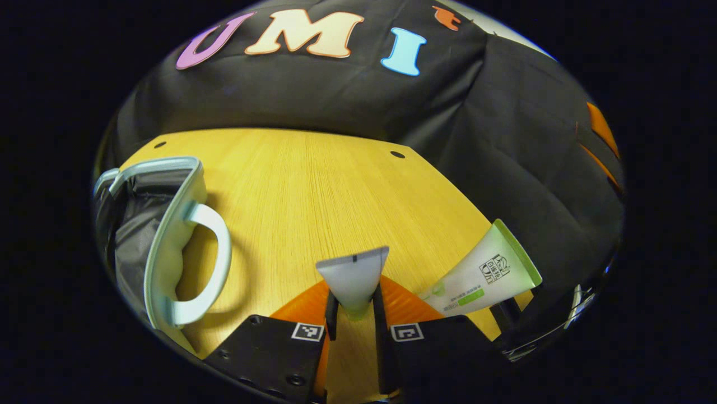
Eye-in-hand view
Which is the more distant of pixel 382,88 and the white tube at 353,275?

pixel 382,88

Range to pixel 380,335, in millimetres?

69 millimetres

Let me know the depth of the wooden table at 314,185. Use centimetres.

30.0 centimetres

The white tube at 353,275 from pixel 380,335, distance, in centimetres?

4.3 centimetres

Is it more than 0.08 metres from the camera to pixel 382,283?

yep

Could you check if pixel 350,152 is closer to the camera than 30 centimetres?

nope

